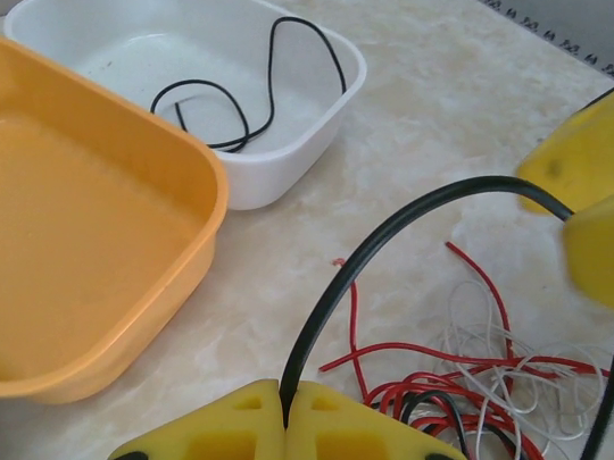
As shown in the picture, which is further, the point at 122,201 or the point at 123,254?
the point at 122,201

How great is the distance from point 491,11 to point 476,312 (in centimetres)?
40.6

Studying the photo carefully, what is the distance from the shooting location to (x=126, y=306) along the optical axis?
25.4 cm

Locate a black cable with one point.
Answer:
(382, 235)

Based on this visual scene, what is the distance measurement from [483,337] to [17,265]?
0.29m

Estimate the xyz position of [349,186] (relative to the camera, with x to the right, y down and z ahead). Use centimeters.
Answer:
(3.2, -3.2, 34.1)

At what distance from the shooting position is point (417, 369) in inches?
10.28

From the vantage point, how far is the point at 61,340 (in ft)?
0.78

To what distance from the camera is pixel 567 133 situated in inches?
5.58

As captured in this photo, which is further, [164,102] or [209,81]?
[209,81]

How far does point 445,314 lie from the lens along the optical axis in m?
0.29

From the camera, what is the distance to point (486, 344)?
0.28m

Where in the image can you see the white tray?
(98, 13)

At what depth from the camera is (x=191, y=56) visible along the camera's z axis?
0.41 m

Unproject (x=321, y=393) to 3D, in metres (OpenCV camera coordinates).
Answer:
(0.003, 0.031, 0.084)

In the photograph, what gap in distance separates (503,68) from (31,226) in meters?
0.45

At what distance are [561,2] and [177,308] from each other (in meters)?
0.59

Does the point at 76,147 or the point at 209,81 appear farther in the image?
the point at 209,81

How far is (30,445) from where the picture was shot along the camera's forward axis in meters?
0.21
